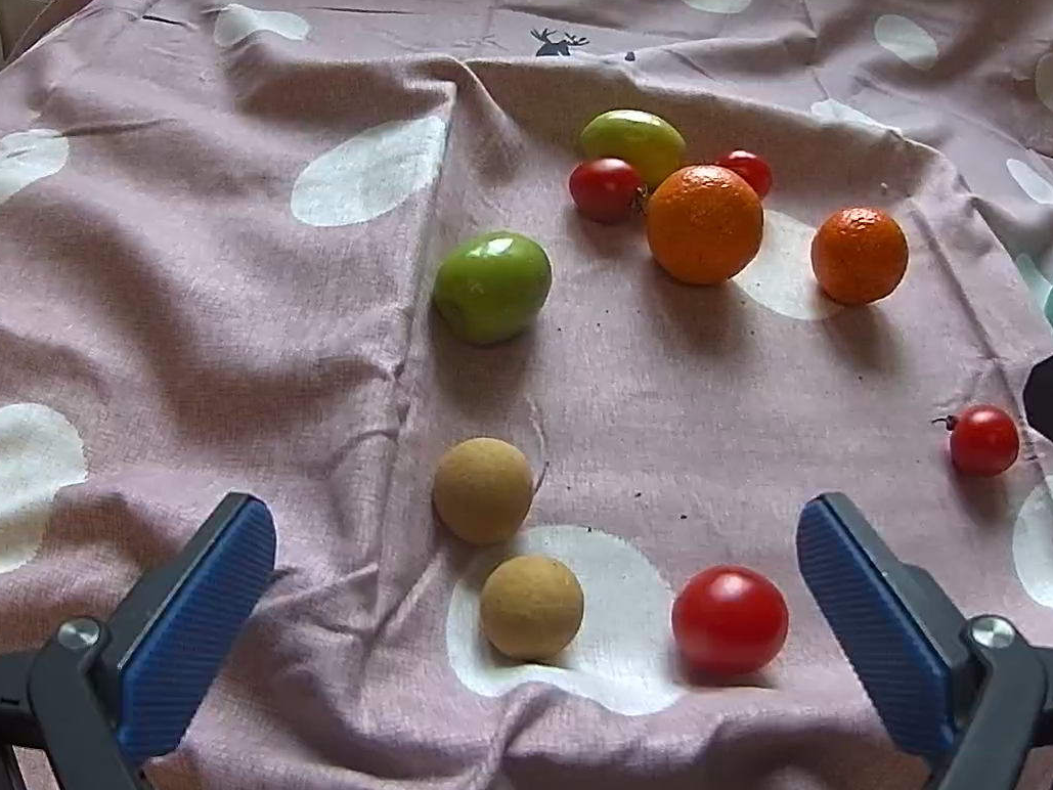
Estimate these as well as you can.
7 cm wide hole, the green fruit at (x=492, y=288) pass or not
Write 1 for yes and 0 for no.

1

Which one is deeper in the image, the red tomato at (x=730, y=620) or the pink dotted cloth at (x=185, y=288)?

the pink dotted cloth

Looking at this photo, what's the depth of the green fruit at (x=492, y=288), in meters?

around 0.191 m

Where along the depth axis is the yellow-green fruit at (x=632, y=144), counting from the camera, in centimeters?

around 26.1 cm

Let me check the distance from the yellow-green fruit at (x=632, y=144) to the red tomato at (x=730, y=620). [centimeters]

around 19.5 cm

